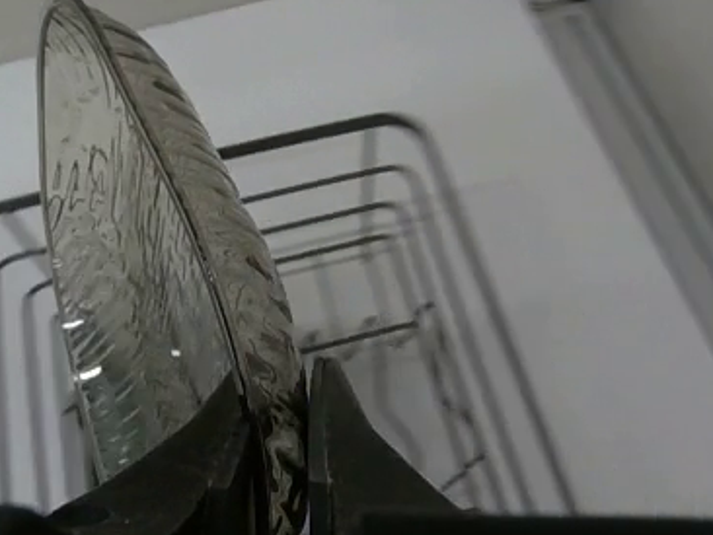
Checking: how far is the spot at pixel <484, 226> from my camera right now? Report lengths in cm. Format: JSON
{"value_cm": 49.7}

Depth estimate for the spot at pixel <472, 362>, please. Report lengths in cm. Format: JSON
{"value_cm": 45.4}

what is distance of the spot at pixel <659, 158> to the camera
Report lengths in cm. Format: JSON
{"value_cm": 54.0}

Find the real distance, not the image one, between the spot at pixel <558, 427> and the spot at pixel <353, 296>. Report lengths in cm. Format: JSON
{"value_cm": 14.2}

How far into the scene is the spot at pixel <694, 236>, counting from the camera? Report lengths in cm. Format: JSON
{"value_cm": 51.1}

